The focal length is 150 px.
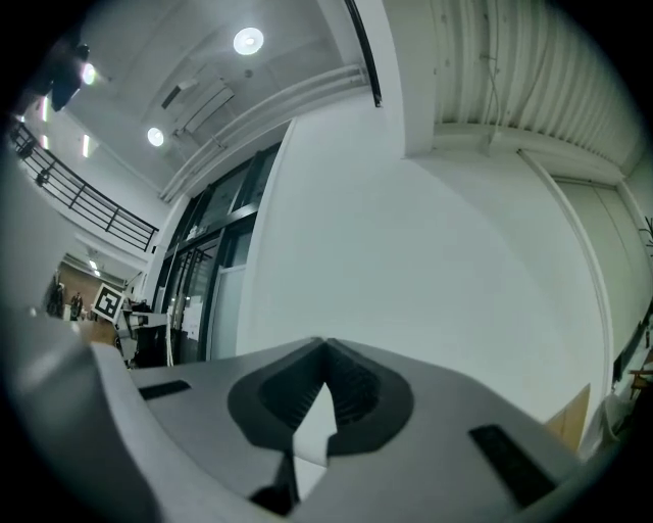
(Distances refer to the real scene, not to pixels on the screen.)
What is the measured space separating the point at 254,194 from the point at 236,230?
88.0cm

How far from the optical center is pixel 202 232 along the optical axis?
2.048 meters

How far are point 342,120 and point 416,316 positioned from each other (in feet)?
7.186

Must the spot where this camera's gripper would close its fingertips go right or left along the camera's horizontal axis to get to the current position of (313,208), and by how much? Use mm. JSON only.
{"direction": "left", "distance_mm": 89}

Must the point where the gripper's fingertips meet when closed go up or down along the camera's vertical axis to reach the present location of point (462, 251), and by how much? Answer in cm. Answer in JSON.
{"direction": "up", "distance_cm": 10.1}

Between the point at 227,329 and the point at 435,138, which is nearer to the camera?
the point at 435,138

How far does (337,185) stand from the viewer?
990mm

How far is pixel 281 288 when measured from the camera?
816mm

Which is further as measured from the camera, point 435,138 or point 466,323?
point 435,138

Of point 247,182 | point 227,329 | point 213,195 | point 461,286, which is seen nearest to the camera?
point 461,286

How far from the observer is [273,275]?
0.869m

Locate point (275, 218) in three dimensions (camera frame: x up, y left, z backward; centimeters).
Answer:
(32.2, 38.3, -106.8)

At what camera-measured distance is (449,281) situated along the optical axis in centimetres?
55.4

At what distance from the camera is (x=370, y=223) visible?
0.787 m

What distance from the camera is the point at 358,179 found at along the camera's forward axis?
37.47 inches

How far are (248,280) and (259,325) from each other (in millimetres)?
301

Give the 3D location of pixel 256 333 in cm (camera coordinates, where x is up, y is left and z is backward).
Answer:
(-39.3, 39.7, -76.2)

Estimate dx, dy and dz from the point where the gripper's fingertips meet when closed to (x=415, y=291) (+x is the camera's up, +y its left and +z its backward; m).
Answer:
(-0.070, -0.371, -0.482)

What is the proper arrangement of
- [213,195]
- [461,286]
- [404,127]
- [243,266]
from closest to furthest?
[461,286] < [404,127] < [243,266] < [213,195]

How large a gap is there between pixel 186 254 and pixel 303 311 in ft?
9.211

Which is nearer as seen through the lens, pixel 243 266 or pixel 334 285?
pixel 334 285

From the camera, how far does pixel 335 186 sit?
3.266ft

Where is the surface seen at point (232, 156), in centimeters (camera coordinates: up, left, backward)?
(239.8, 219.1, -275.9)

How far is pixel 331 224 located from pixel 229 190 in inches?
127.60

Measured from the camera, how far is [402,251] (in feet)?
2.207

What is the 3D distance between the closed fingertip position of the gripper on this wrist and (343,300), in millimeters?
588

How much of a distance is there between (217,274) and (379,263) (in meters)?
1.829
